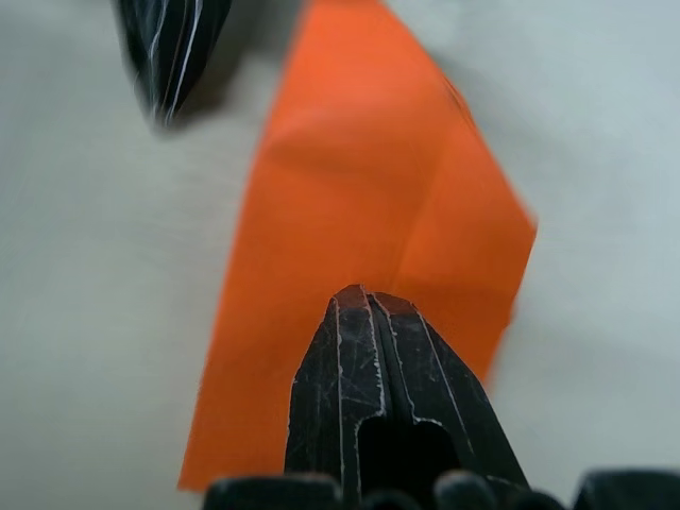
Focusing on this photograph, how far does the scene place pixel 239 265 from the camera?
0.101m

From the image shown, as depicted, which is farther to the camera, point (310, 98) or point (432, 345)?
point (310, 98)

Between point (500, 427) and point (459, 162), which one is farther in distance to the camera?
point (459, 162)

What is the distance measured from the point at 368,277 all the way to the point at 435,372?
0.040 metres

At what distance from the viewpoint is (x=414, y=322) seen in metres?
0.075

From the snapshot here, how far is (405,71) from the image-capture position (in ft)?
0.347

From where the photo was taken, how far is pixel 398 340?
0.070 meters

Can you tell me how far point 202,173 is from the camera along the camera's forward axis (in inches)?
4.37

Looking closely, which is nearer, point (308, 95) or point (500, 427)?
point (500, 427)

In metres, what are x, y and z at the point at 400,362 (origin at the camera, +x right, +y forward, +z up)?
(0.009, 0.066, -0.018)

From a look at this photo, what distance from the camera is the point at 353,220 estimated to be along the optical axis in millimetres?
102

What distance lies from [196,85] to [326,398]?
9.3 cm

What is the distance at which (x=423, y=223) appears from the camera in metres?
0.111

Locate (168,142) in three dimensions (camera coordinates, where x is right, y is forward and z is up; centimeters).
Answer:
(-4.6, 11.1, 2.9)

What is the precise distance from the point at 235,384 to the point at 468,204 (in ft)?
0.246

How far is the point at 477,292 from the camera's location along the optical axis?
108 mm

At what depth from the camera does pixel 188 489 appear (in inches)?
3.56

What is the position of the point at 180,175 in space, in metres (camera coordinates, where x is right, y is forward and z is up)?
(-0.043, 0.110, 0.020)

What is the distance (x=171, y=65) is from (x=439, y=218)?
8.0 cm

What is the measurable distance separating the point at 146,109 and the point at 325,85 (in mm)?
50
